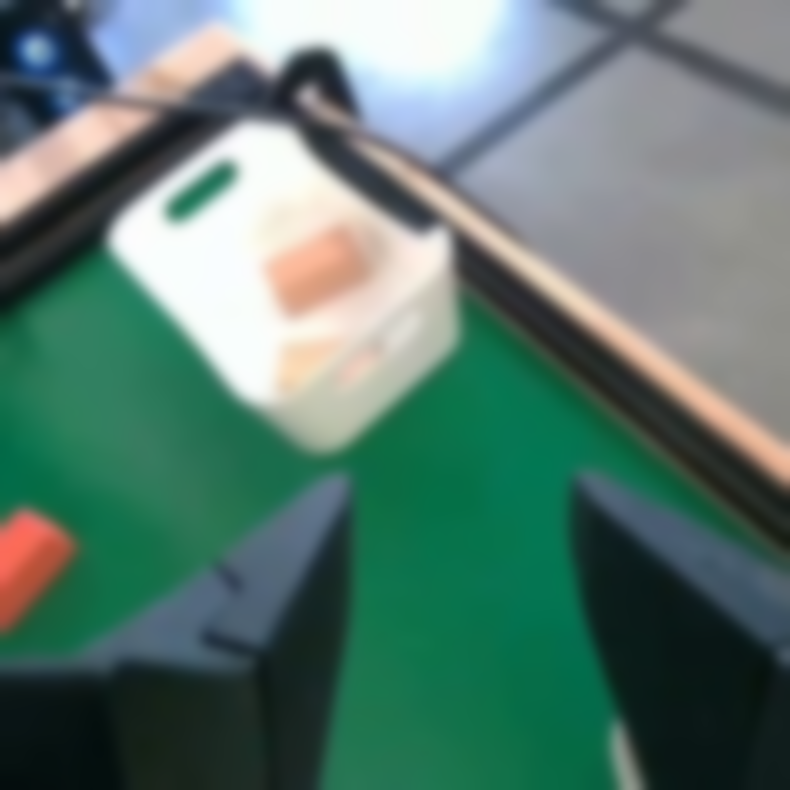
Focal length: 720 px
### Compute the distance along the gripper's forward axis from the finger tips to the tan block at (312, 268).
347 mm more.

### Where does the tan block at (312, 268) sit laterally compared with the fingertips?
Probably 71 mm to the left.

